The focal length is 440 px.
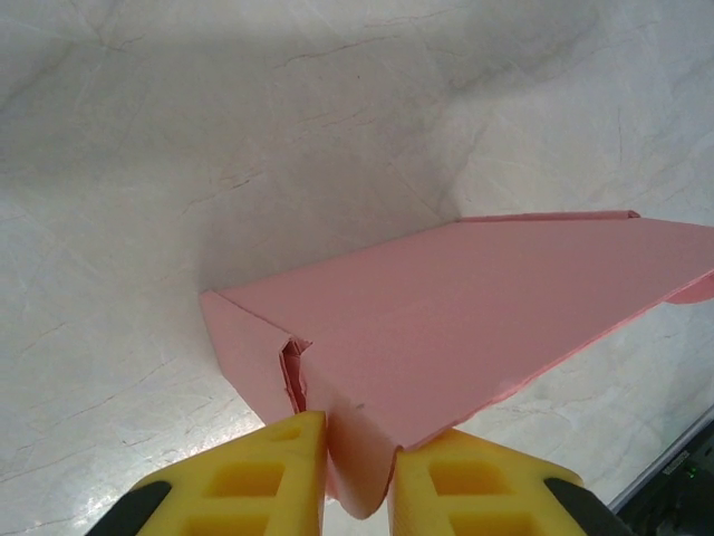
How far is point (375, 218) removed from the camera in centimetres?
22.9

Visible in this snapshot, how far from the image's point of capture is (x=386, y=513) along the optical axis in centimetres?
25.4

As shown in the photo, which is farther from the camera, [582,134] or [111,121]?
[582,134]

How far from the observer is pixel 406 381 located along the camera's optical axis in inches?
3.38

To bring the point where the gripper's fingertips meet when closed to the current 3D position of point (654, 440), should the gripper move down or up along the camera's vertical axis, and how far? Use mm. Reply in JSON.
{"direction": "down", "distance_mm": 129}

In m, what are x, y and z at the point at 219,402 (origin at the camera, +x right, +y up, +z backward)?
(-0.059, -0.060, -0.197)

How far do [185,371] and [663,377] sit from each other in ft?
1.427

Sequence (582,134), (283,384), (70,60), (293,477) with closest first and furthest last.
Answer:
(293,477), (283,384), (70,60), (582,134)

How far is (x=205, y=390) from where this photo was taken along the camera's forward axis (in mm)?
193

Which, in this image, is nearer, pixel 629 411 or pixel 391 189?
pixel 391 189

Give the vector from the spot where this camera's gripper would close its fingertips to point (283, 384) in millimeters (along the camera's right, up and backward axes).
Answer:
(-18, 5, -20)

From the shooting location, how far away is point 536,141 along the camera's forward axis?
28.6cm

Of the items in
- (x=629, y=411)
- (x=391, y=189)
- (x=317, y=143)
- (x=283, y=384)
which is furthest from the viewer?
(x=629, y=411)

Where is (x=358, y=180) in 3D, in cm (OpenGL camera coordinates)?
(0.4, 4.5, -22.2)

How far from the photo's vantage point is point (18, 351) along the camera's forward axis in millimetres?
157

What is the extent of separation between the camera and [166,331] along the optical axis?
18.2 centimetres

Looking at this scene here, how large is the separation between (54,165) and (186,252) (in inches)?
2.20

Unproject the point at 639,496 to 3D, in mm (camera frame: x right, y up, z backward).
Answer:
(273, -214, -409)

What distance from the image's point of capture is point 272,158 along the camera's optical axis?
198 mm

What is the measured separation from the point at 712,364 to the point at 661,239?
0.438 m

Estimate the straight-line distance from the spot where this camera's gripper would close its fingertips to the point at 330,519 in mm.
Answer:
174

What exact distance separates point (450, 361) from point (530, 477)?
3.0 centimetres

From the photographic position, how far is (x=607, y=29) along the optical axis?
1.028 ft

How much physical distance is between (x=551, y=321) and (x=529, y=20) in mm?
248

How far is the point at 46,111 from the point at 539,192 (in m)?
0.273

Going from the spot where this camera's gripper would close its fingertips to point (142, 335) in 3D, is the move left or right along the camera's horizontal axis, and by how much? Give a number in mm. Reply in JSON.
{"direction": "left", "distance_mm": 86}

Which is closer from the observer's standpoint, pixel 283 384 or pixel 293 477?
pixel 293 477
